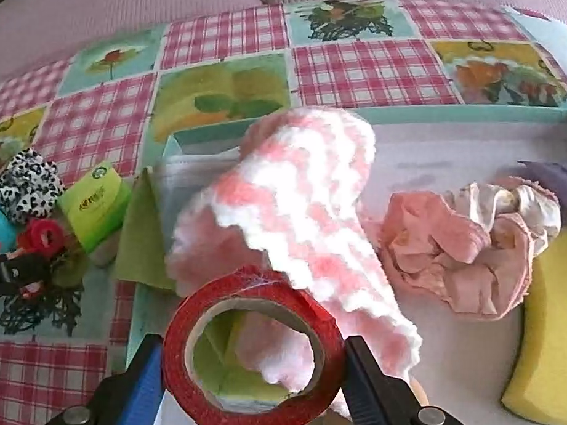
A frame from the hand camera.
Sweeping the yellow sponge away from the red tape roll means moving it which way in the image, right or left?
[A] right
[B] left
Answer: A
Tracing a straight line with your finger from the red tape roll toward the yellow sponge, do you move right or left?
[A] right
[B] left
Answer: A
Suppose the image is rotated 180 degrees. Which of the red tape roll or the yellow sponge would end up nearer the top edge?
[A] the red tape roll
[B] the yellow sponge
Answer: B
